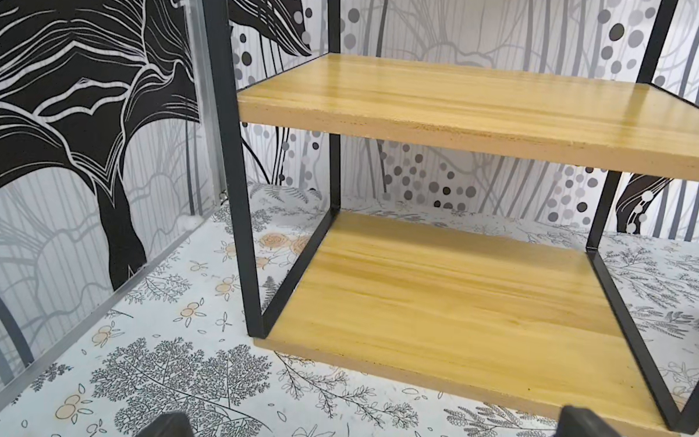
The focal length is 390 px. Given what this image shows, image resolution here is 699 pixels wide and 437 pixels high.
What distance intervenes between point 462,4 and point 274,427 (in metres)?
0.420

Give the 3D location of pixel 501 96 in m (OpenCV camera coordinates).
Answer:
(0.101, -0.076, 0.253)

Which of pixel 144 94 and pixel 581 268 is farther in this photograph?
pixel 144 94

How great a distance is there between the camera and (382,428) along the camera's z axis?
0.823ft

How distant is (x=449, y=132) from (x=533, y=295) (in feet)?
0.722

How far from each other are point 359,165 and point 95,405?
0.363 metres

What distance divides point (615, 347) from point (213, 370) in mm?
302

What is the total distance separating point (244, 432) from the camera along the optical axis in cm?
24.5

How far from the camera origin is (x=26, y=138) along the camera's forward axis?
317 millimetres

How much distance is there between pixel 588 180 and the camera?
0.459 meters

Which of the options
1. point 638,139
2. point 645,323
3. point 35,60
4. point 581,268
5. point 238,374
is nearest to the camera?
point 638,139

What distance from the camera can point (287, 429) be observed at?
9.79 inches

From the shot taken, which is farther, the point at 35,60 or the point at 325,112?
the point at 35,60

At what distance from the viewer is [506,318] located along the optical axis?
12.67 inches

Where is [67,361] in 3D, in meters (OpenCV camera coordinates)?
(-0.195, 0.092, 0.285)

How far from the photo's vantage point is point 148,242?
0.459m

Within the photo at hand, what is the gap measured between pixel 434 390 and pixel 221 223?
0.938ft

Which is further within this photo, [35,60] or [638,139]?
[35,60]

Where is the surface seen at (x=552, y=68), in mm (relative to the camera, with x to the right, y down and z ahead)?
(230, -159, 429)

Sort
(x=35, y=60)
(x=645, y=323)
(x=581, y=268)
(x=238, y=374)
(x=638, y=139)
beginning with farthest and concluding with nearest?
1. (x=581, y=268)
2. (x=645, y=323)
3. (x=35, y=60)
4. (x=238, y=374)
5. (x=638, y=139)

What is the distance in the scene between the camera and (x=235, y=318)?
12.75 inches

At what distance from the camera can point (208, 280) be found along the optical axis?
0.363 metres

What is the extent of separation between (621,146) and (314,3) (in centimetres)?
40.1
